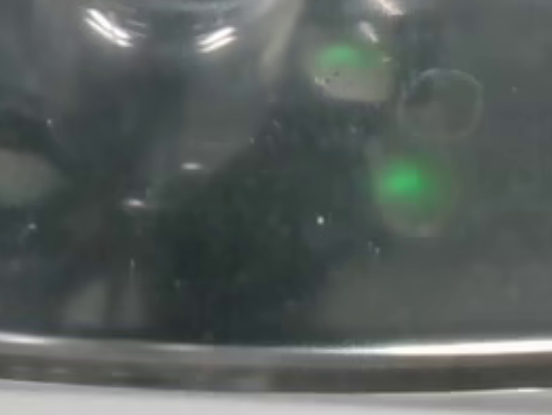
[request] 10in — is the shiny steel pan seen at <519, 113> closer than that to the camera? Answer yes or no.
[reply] Yes.
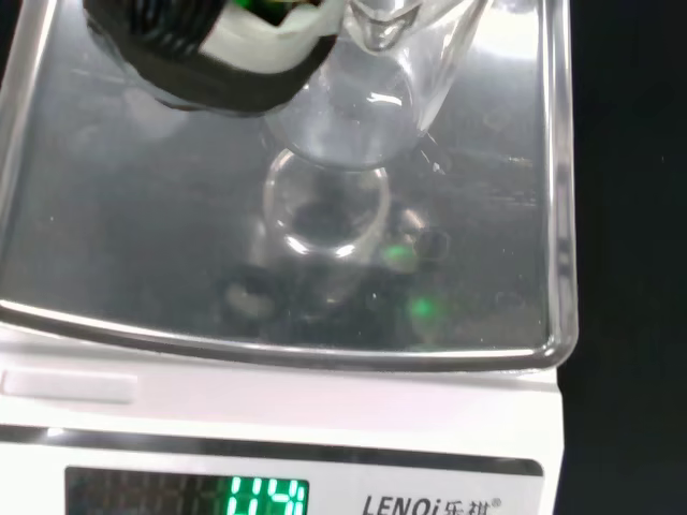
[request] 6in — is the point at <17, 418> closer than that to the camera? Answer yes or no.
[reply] No.
